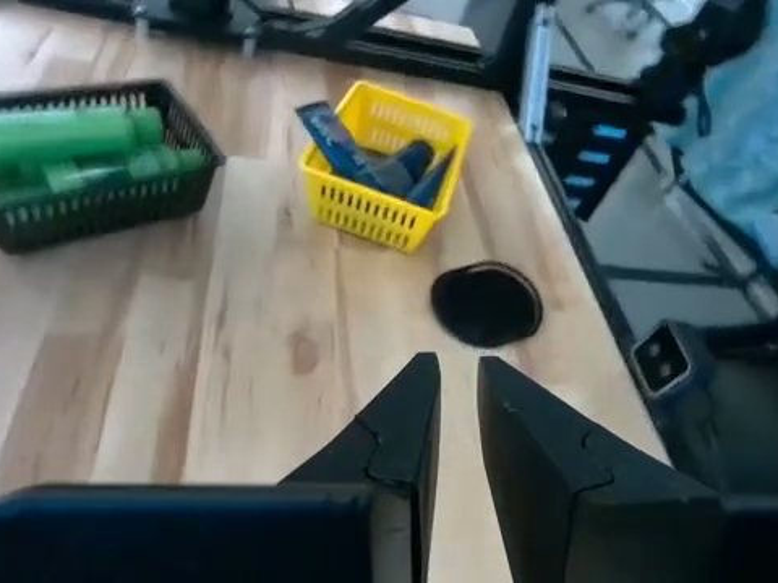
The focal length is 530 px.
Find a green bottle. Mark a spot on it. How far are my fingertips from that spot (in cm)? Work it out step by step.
Where the fingertips would meet: at (458, 388), depth: about 11.0 cm
Green bottle: at (41, 136), depth: about 31.3 cm
Ahead = object depth - fingertip depth = 31.3 - 11.0 = 20.3 cm
Right of the fingertips: about -23.2 cm
Down from the fingertips: about -11.5 cm
Total distance = sqrt(ahead^2 + right^2 + down^2) = sqrt(20.3^2 + (-23.2)^2 + (-11.5)^2) = 32.9 cm
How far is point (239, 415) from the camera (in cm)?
30.7
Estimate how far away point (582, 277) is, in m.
0.470
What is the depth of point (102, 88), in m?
0.382
